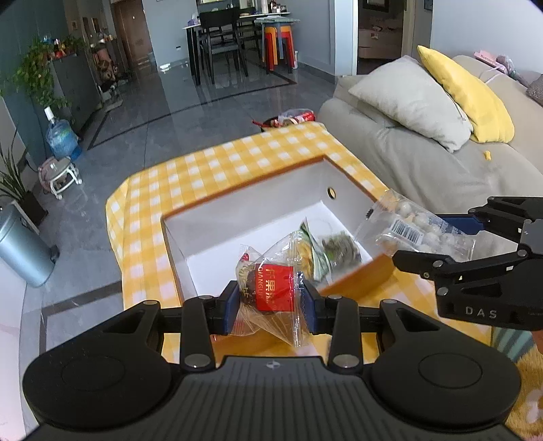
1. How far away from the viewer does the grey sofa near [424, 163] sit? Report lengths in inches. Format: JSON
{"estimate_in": 23.8}
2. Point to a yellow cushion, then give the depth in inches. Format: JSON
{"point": [466, 95], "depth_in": 23.2}
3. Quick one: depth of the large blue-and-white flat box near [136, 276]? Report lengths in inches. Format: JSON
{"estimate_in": null}
